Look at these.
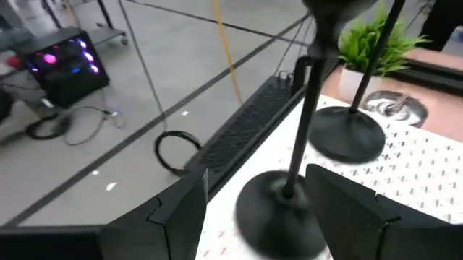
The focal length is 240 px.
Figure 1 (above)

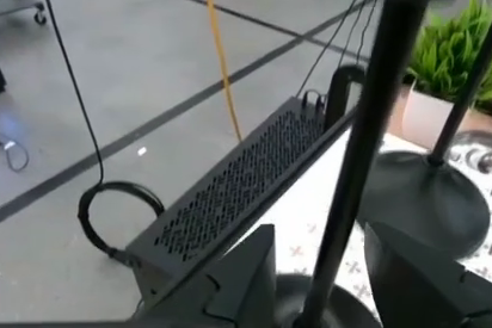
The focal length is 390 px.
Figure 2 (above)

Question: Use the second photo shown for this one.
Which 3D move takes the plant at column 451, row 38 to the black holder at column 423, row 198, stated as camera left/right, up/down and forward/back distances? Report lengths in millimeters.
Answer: left: 103 millimetres; down: 141 millimetres; back: 202 millimetres

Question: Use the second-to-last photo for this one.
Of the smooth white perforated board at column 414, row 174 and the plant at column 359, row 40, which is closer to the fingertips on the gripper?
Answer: the smooth white perforated board

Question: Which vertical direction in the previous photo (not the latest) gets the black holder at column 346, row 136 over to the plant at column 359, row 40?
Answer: up

